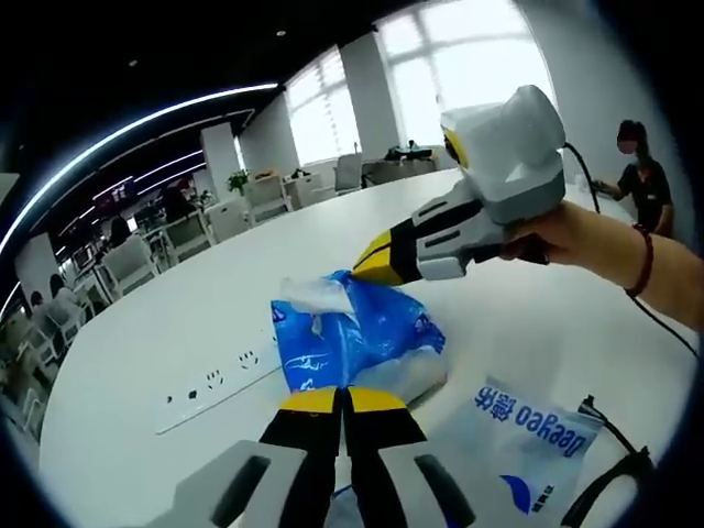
<question>Between point column 378, row 152 and point column 283, row 150, how far is it (centimetres)? Leave out the unit.</question>
<answer>272.7</answer>
<question>Distance from the blue tissue pack at column 358, row 341 to point column 281, row 233 (centimetres)? Leave out the unit.</question>
<answer>52.3</answer>
<question>Using depth, how far is point column 515, row 326 from point column 222, row 180 (centimetres)? Leave out the unit.</question>
<answer>589.7</answer>
<question>How far back from the lens is the blue tissue pack at column 358, row 341 (centimetres)? Leave out the unit.</question>
<answer>14.2</answer>
<question>camera to point column 281, row 233 longer than camera to point column 378, row 152? (yes/no)</question>
<answer>No.</answer>
<question>Camera-to-point column 199, row 308 range (centimetres)? Leave out the unit.</question>
<answer>33.5</answer>
